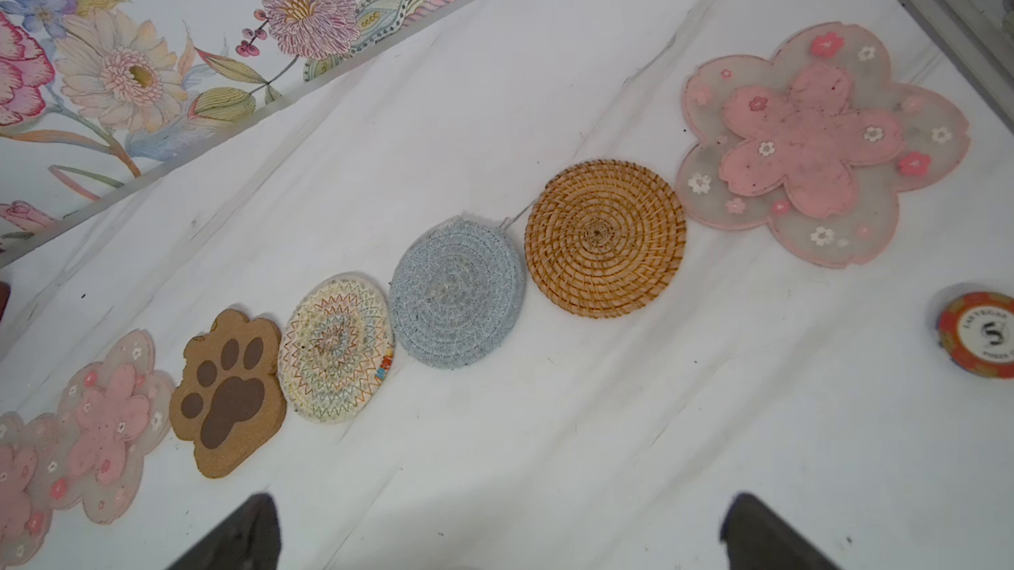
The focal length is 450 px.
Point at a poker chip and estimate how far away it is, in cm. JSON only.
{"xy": [993, 335], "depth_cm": 22.2}
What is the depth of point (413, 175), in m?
0.384
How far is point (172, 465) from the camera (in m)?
0.380
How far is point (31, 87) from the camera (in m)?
0.438
